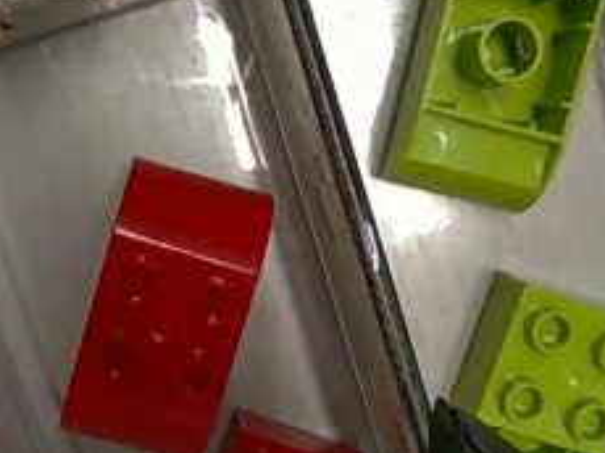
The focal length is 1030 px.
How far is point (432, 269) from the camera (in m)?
0.237
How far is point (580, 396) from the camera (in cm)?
22.2
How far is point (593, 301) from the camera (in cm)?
22.4
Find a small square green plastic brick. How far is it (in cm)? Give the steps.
Pixel: (503, 43)
Endpoints: (412, 60), (577, 104)
Size in the image = sqrt((577 - 412)^2 + (104 - 60)^2) = 171 px
True size ≈ 3.5 cm
Distance from the camera = focal length * true size / size in the image = 1030 * 3.5 / 171 = 21.1 cm
